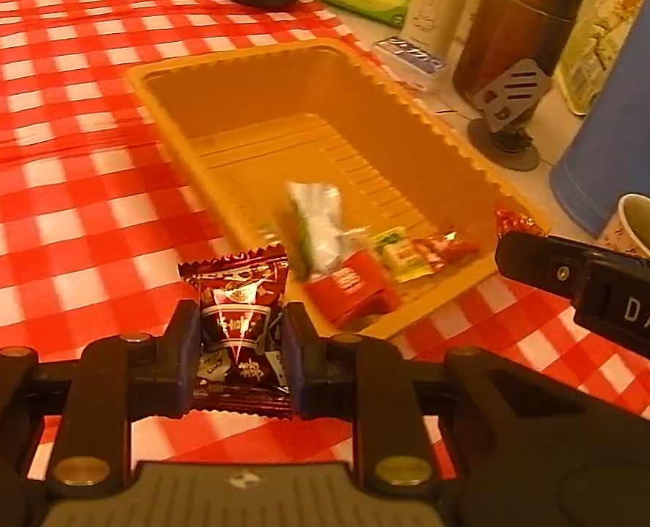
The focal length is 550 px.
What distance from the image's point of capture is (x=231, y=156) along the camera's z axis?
432mm

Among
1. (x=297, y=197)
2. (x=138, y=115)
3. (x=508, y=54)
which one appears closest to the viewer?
(x=297, y=197)

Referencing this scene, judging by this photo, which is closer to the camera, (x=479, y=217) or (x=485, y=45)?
(x=479, y=217)

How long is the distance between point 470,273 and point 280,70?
9.86 inches

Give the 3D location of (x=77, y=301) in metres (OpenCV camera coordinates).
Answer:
(-0.149, 0.027, 0.312)

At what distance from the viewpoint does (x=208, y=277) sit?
15.7cm

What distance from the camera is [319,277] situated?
0.33 meters

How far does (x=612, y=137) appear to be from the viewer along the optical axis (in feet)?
1.48

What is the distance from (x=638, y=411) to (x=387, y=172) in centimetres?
29.1

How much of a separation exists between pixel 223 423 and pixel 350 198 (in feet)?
0.71

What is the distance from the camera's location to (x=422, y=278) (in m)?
0.40

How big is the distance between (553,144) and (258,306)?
0.55m

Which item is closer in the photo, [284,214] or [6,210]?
[6,210]

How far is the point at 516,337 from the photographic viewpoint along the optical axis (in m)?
0.39

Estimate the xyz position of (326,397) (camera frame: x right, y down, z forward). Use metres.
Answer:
(0.001, 0.025, 0.101)

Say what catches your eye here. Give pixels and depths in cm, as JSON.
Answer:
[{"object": "red pack", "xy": [350, 286], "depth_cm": 32.5}, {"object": "dark red candy packet", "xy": [240, 304], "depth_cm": 15.0}, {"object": "silver-green packet", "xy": [317, 223], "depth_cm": 37.7}]

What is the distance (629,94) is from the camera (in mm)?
423

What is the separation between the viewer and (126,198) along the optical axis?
0.38m
